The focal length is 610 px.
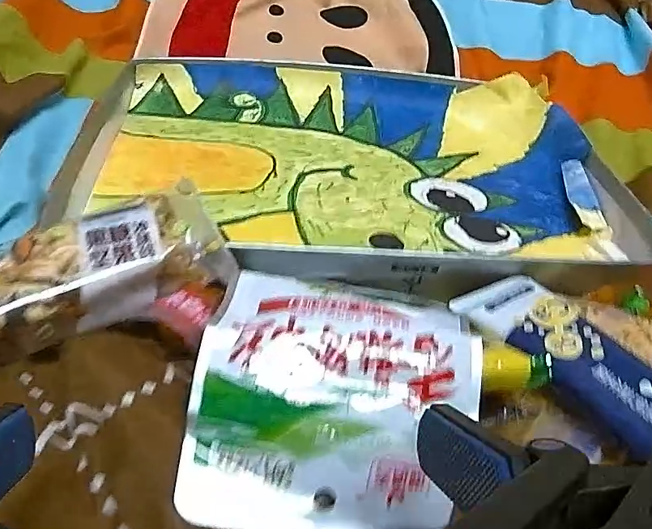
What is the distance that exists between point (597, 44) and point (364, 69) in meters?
0.282

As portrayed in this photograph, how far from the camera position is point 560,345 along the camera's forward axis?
0.770ft

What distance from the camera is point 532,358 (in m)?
0.217

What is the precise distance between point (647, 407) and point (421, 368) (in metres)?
0.091

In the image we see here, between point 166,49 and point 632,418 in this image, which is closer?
point 632,418

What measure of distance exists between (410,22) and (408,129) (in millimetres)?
146

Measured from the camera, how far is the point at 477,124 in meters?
0.486

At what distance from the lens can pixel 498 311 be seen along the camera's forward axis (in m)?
0.262

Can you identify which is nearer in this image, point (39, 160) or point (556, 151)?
point (39, 160)

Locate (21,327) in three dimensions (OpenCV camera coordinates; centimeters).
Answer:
(-11.6, 2.5, 20.8)

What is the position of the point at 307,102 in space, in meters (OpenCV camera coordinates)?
(-0.013, -0.131, 0.475)

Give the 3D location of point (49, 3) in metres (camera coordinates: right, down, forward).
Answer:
(-0.254, -0.252, 0.487)

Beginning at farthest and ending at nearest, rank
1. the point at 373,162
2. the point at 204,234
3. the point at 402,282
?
1. the point at 373,162
2. the point at 402,282
3. the point at 204,234

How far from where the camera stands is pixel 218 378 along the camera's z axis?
19.5 cm

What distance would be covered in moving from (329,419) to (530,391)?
3.29 inches

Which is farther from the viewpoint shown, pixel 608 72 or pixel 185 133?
pixel 608 72

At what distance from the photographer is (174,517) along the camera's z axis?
17.2 cm

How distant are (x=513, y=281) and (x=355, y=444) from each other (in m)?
0.136

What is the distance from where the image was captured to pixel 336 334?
0.667 ft

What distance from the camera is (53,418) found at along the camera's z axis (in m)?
0.194

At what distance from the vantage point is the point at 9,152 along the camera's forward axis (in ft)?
1.080

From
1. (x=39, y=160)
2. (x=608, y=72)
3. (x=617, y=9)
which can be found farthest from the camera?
(x=617, y=9)

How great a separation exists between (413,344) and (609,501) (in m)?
0.119
